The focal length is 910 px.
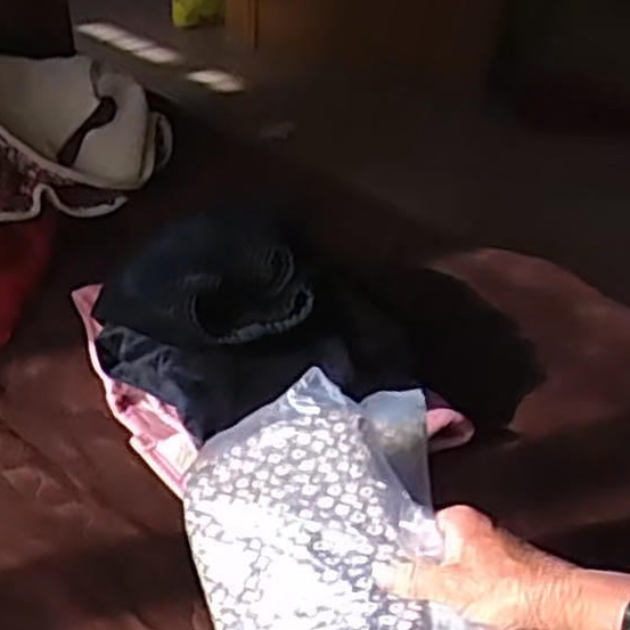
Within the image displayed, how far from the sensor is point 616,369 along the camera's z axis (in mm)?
1242

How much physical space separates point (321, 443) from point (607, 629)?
0.21m

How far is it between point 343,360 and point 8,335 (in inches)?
21.36

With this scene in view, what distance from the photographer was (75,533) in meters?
1.02

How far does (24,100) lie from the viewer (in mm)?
1590

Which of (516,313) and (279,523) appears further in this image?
(516,313)

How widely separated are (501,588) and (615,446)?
0.66 meters

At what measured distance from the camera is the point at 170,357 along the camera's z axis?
3.412ft

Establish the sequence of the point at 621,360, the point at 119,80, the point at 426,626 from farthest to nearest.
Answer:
the point at 119,80 > the point at 621,360 > the point at 426,626

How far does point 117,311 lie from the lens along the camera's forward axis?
1.12 m

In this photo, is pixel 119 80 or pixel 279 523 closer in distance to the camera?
pixel 279 523

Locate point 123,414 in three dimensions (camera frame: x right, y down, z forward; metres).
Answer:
(-0.252, 0.129, 1.175)

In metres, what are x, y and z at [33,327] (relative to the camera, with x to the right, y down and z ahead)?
(-0.408, 0.017, 1.291)

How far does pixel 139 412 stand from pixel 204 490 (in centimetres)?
52.4

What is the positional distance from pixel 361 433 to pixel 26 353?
792 millimetres

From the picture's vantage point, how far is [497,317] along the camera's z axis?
52.22 inches

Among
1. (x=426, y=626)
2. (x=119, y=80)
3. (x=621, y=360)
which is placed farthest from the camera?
(x=119, y=80)

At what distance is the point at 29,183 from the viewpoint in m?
1.52

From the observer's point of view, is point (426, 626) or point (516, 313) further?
point (516, 313)

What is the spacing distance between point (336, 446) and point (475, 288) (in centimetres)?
79.6

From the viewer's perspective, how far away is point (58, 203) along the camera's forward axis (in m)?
1.55

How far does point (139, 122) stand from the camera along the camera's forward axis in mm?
1673

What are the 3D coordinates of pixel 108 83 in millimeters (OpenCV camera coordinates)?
(-372, -411, 1657)
